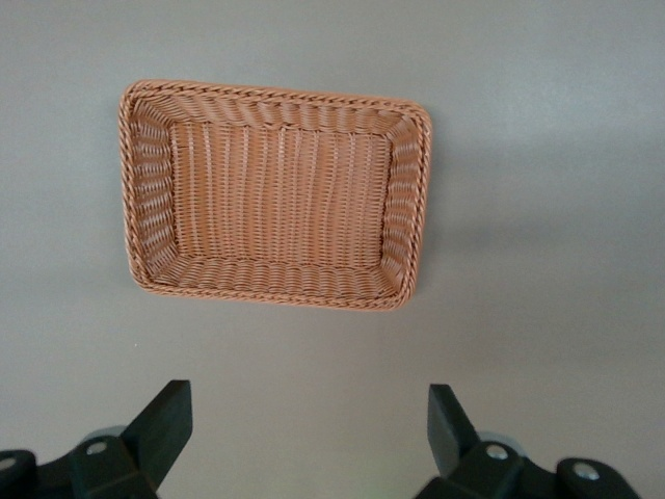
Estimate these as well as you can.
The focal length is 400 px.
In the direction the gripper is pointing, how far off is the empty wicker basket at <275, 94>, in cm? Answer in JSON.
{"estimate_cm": 29.1}
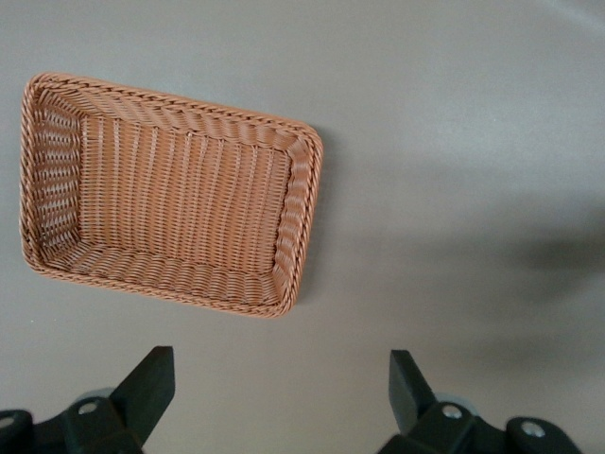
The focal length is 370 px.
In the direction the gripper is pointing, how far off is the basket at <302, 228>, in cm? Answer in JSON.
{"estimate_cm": 28.5}
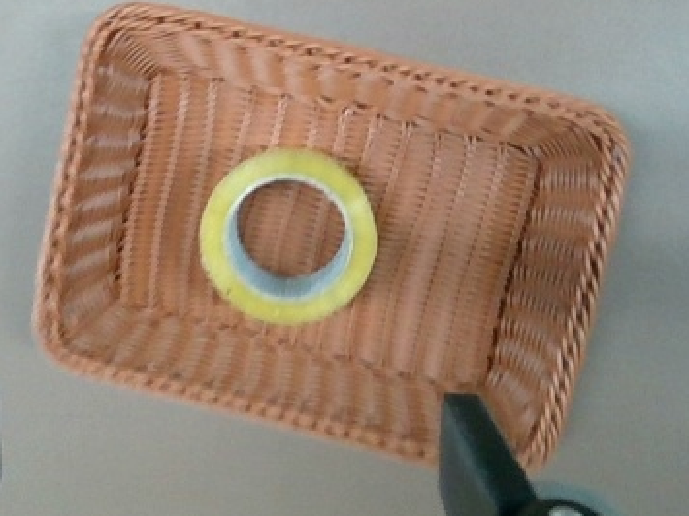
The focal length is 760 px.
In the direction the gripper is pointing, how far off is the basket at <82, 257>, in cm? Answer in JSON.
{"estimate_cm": 34.7}
